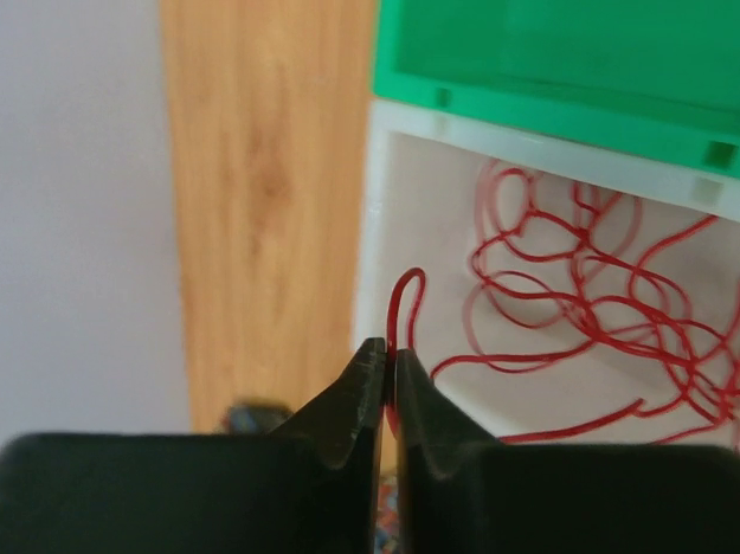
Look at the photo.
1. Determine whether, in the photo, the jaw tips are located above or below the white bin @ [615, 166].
In the photo, the jaw tips are below the white bin @ [615, 166].
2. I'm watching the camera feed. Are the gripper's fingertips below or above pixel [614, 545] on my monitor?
In the image, the gripper's fingertips are above pixel [614, 545].
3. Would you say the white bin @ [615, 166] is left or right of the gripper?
From what I can see, right.
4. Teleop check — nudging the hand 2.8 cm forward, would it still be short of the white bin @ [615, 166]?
yes
